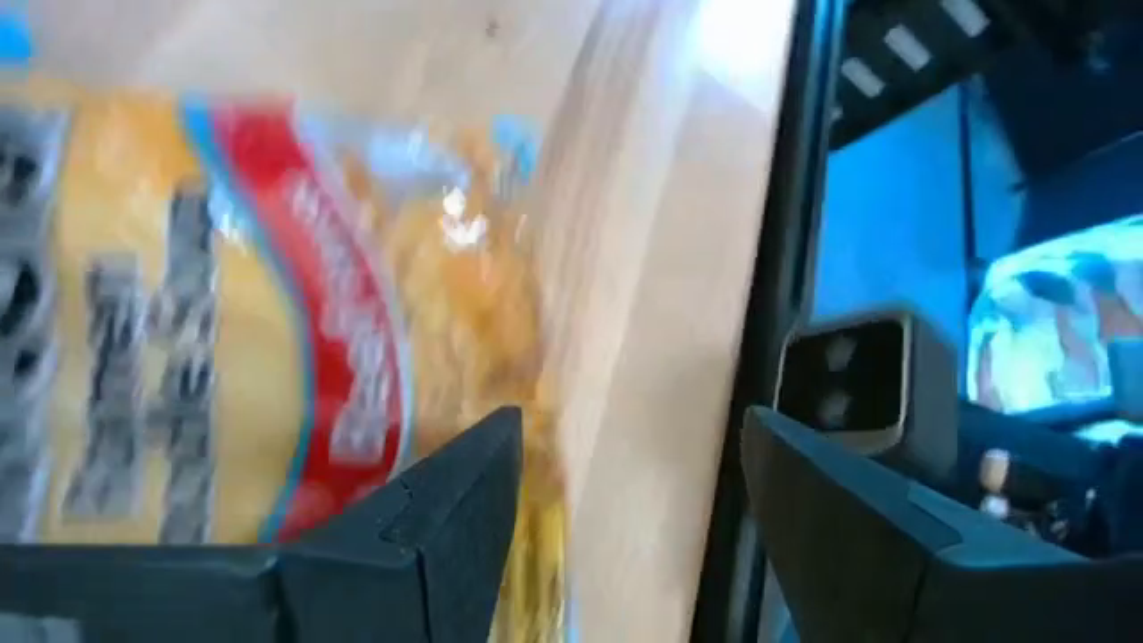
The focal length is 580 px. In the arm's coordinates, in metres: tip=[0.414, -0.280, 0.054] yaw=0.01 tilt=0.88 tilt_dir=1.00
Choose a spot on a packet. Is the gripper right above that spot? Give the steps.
Packet: pixel (266, 306)
Where the gripper would land: (496, 460)
Error right in the image ≈ -0.063 m
Error up in the image ≈ 0.023 m
Image right, in the arm's axes = (cos(yaw), sin(yaw)) = (cos(0.01), sin(0.01)) = (1.000, 0.010)
Image up, in the arm's axes = (-sin(yaw), cos(yaw)) = (-0.010, 1.000)
Move = error right * image right + error up * image up = -0.063 * (1.000, 0.010) + 0.023 * (-0.010, 1.000) = (-0.063, 0.022) m
Goal = tip + move = (0.414, -0.280) + (-0.063, 0.022) = (0.351, -0.258) m
Length of the move = sqrt((-0.063)^2 + 0.022^2) = 0.067 m
Lined up (within 0.02 m)? 0.067 >= 0.02, so no
